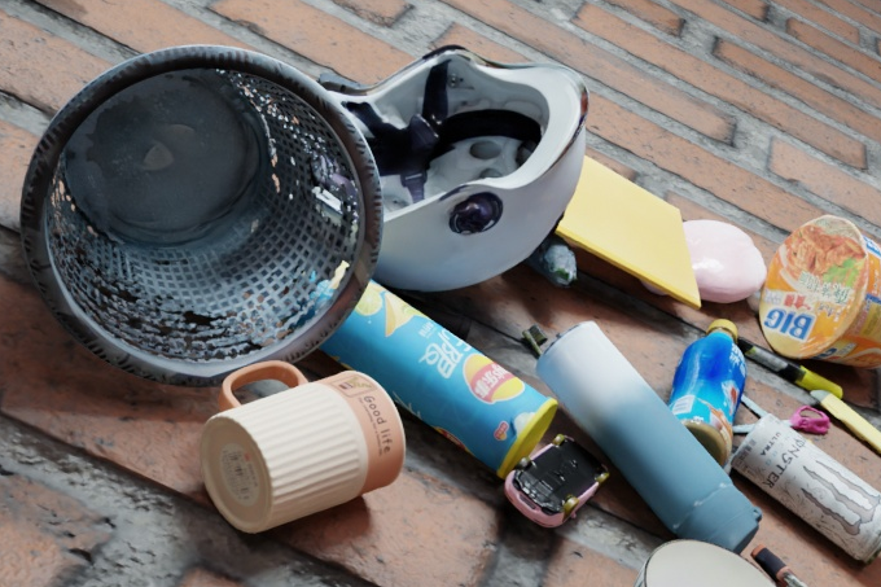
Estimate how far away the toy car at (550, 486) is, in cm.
89.5
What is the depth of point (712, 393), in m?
1.026
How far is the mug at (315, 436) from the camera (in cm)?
77.7
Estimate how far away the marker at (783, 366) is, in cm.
119.8
